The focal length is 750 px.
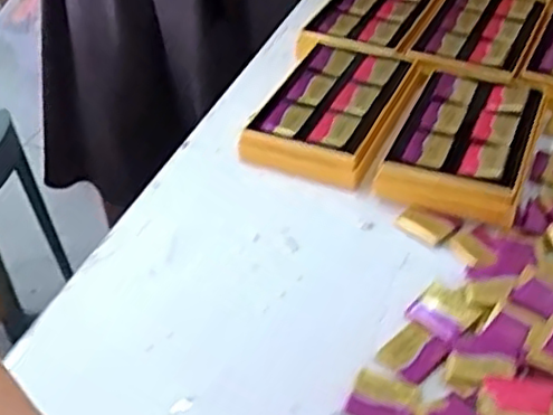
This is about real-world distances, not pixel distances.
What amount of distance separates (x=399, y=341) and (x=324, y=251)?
94 mm

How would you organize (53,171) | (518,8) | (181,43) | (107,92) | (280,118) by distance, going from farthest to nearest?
(53,171) > (107,92) > (181,43) > (518,8) > (280,118)

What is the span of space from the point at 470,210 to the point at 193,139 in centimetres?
25.4

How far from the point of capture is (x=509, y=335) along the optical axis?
18.98 inches

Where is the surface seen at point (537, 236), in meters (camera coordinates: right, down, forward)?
(0.190, 0.021, 0.545)

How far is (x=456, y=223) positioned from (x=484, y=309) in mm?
83

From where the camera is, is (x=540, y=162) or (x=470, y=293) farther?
(x=540, y=162)

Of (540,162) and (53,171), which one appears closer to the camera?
(540,162)

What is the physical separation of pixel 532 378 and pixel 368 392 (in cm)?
9.8

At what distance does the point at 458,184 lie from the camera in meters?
0.56

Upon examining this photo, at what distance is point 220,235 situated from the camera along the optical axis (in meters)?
0.58

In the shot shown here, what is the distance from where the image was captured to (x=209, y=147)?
667 mm

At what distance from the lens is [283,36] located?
2.576 ft

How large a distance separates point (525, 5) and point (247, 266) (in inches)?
17.31

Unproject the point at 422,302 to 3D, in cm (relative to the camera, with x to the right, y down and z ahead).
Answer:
(9.9, 6.4, 50.6)

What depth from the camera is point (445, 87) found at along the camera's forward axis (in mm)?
676

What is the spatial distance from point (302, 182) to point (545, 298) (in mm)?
216

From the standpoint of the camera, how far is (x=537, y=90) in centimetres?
67.7

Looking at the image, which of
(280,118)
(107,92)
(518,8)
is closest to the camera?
(280,118)

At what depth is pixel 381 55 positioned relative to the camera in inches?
28.37

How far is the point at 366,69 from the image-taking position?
711 mm

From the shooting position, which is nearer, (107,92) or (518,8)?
(518,8)

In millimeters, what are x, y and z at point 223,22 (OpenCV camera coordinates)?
(-72, -254, 1023)
